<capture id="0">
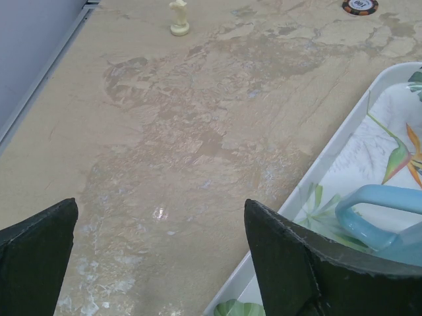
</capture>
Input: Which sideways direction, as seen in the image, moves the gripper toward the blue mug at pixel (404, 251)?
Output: Right
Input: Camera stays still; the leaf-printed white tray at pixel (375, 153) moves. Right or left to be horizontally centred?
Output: Left
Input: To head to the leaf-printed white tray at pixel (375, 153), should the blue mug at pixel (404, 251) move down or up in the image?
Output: Up
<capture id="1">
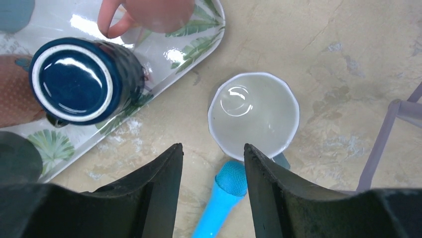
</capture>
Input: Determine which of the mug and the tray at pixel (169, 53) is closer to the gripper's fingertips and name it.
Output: The mug
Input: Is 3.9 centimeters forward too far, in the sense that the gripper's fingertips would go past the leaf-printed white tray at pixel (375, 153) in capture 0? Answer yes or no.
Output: No
